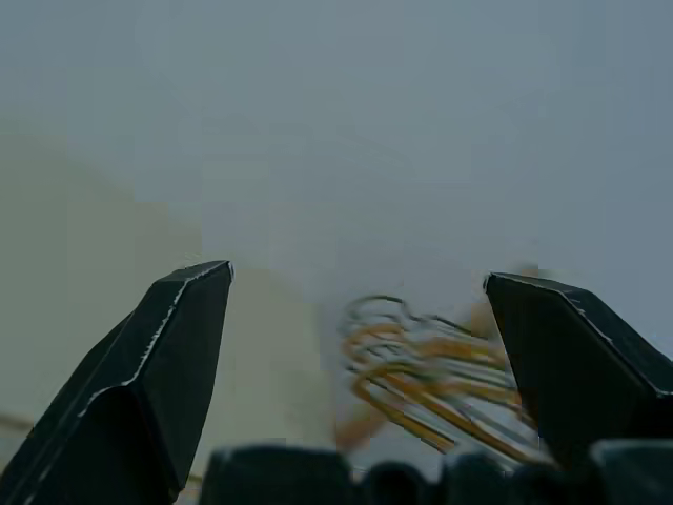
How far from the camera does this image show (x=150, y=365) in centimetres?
6.1

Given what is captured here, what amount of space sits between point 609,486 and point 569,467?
28 mm

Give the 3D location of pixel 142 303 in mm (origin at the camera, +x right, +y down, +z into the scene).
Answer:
(-33, 9, 73)

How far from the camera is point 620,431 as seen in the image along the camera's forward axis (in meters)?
0.063

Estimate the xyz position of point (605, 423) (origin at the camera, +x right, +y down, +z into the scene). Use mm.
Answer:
(43, 27, 65)

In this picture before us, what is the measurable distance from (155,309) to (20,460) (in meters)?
0.026

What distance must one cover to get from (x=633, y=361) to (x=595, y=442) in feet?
0.051

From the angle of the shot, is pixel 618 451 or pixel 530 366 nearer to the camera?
pixel 618 451

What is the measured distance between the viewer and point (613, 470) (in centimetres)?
4.8

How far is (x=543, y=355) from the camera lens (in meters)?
0.079

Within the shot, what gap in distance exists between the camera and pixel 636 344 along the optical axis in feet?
0.215

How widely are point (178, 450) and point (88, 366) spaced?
0.067 feet

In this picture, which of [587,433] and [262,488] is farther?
[587,433]

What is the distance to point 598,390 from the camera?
6.6 cm

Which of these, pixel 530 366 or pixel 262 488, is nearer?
pixel 262 488

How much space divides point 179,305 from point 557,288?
7.1 cm

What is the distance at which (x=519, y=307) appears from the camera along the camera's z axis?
90mm

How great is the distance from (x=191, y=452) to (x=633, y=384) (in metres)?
0.074

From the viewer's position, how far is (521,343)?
89mm

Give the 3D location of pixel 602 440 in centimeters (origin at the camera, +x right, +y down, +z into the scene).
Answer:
(4.3, 3.0, 6.5)

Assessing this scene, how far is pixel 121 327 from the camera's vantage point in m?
0.071
